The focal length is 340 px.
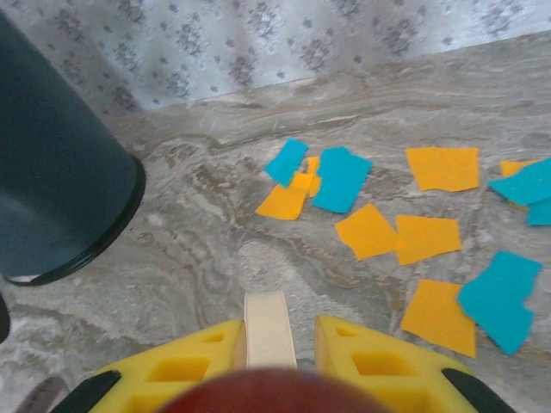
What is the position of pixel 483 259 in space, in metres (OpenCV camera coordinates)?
(0.167, 0.042, 0.269)

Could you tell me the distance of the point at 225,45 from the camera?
49.1cm

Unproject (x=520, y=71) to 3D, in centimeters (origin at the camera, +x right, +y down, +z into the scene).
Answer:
(28.1, -15.6, 38.3)

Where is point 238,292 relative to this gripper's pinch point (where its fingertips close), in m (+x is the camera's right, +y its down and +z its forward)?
(-0.037, 0.046, 0.226)

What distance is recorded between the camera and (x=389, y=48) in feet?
1.509

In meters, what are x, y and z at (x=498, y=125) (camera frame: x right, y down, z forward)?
(0.230, -0.085, 0.346)

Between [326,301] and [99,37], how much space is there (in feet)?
1.689

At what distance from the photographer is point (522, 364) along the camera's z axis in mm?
220

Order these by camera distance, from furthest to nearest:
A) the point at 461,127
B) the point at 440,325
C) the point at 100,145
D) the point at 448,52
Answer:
the point at 448,52, the point at 100,145, the point at 461,127, the point at 440,325

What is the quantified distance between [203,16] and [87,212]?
0.998ft

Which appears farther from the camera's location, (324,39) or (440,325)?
(324,39)

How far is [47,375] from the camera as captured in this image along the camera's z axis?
32.8cm

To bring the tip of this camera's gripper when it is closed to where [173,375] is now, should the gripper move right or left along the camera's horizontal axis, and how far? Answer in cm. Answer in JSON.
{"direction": "left", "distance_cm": 2.3}

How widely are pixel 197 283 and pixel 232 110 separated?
0.290 metres

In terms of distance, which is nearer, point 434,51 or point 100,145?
point 100,145

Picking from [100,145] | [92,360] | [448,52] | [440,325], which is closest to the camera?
[440,325]

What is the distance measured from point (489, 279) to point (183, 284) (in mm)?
276

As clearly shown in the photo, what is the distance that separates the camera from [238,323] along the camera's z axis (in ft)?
0.286

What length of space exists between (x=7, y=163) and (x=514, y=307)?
0.453m

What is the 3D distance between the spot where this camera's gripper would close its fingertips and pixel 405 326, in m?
0.198

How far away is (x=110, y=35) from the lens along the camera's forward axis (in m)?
0.505

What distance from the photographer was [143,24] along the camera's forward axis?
0.484 metres

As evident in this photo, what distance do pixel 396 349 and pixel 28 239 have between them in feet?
1.364

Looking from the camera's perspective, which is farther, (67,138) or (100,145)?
(100,145)

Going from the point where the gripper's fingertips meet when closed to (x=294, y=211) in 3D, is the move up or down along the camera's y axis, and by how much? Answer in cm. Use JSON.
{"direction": "up", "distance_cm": 3.1}

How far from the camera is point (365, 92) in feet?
1.471

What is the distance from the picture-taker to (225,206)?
397mm
